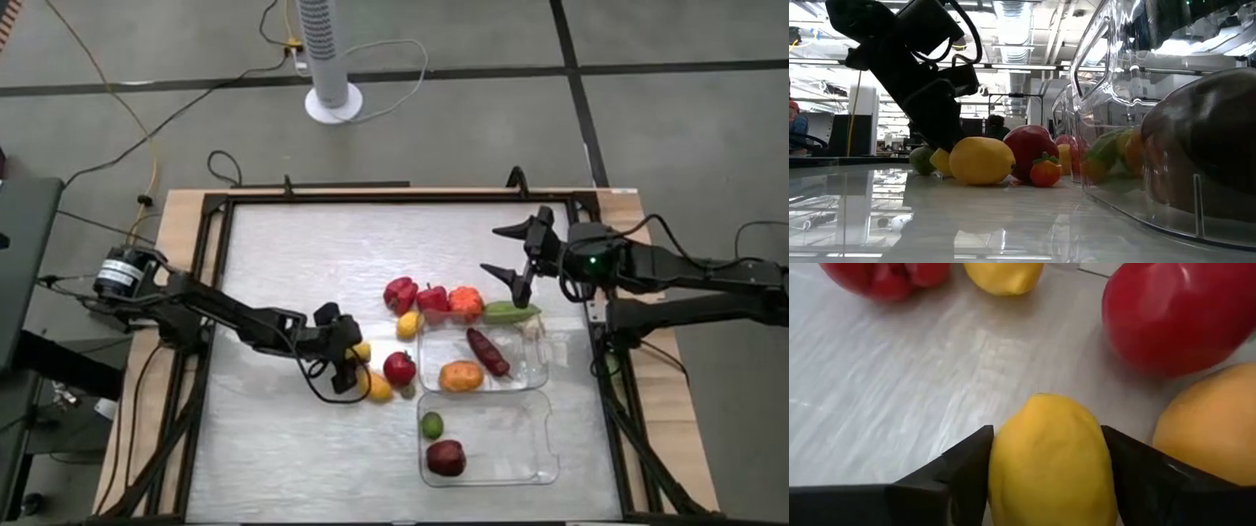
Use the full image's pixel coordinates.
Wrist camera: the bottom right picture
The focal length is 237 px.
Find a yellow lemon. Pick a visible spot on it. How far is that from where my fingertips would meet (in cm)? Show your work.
Where the fingertips would meet: at (1047, 437), depth ≈ 11.0 cm
Yellow lemon: at (1051, 459), depth ≈ 7.6 cm
Forward = object depth − fingertip depth = 7.6 − 11.0 = -3.4 cm
Right of the fingertips ≈ -0.2 cm
Down from the fingertips ≈ 0.1 cm
Straight-line distance = √(forward² + right² + down²) = √((-3.4)² + (-0.2)² + 0.1²) = 3.4 cm
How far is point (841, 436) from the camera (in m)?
0.122
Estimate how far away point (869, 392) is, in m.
0.131
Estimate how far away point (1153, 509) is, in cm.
6.6
